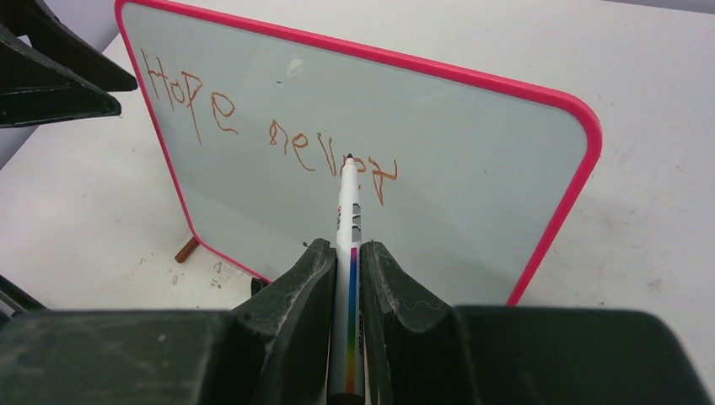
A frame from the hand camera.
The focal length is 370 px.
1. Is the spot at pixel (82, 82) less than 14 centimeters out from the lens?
no
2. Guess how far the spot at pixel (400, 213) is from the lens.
approximately 25.0 centimeters
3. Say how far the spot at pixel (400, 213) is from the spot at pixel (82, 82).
approximately 26.7 centimeters
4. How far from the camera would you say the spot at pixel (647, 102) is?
approximately 43.5 centimeters
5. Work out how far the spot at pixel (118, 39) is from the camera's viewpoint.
approximately 69.9 centimeters
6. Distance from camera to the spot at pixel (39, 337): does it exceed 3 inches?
no
